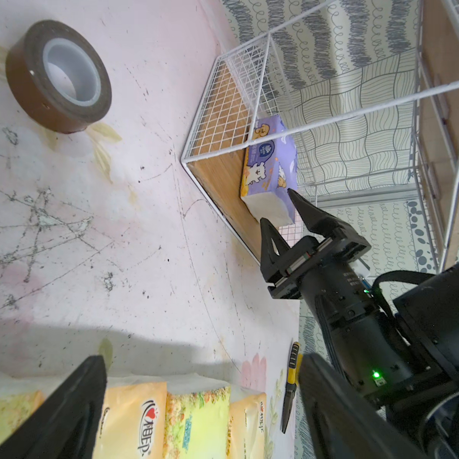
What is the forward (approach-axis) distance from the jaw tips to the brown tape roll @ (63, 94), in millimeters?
111
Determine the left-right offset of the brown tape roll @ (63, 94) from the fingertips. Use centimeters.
8 left
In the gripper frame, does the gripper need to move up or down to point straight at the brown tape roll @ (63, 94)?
up
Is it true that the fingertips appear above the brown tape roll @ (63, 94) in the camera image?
no
